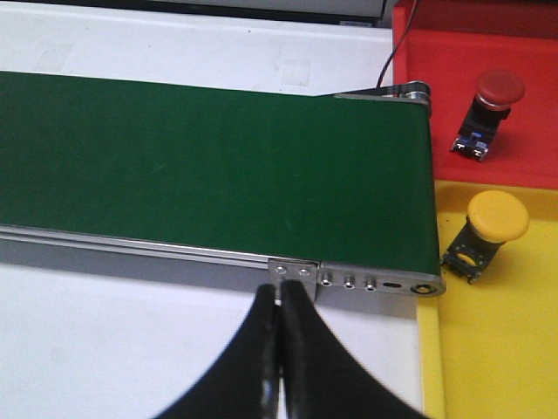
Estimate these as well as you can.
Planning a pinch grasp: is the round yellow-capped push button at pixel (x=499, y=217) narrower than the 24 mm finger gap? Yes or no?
No.

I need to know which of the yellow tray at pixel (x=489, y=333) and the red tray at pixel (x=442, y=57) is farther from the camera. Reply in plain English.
Between the yellow tray at pixel (x=489, y=333) and the red tray at pixel (x=442, y=57), the more distant from the lens is the red tray.

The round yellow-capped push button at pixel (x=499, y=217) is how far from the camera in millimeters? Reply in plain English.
The z-distance from the camera to the round yellow-capped push button at pixel (x=499, y=217) is 284 mm.

